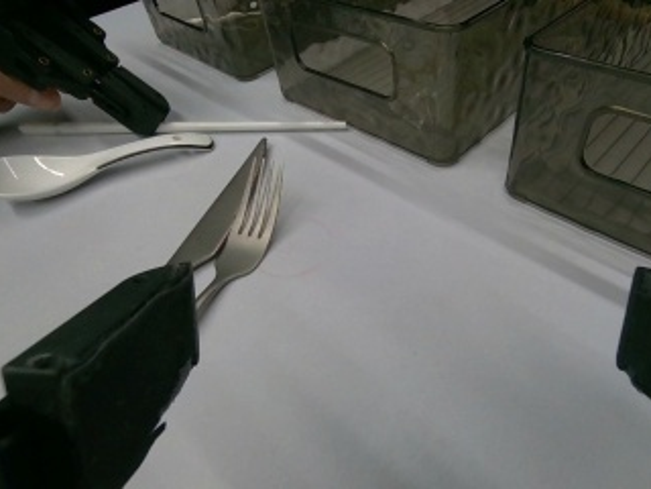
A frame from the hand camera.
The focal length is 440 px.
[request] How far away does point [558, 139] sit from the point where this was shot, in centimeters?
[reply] 18.3 cm.
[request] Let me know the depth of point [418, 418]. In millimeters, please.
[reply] 150 mm.
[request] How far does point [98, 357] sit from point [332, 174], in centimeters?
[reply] 20.1 cm.
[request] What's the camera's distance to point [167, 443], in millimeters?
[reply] 160 mm.
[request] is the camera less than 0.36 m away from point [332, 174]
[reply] Yes.
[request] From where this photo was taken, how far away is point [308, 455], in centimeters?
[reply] 14.8 cm.
